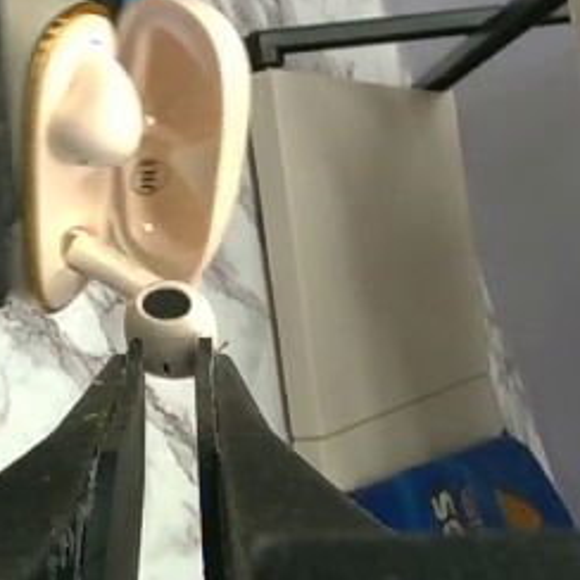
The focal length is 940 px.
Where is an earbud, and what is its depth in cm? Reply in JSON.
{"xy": [98, 112], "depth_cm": 12.9}
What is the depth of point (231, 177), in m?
0.148
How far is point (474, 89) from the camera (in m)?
0.750
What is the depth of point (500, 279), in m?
0.806
